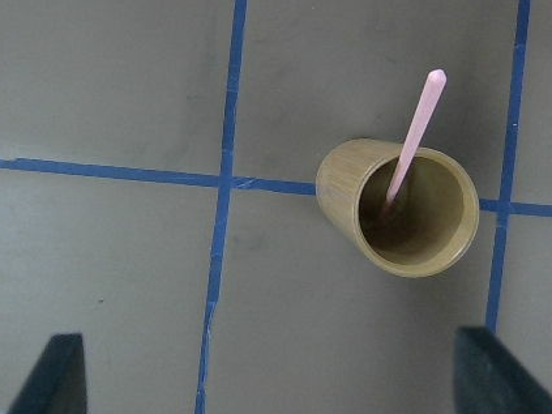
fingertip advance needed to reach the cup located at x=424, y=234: 0.271 metres.
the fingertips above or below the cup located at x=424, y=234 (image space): Below.
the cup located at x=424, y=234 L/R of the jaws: Right.
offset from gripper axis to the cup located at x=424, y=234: Right 0.131 metres and down 0.048 metres.
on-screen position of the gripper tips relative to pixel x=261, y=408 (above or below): Above.
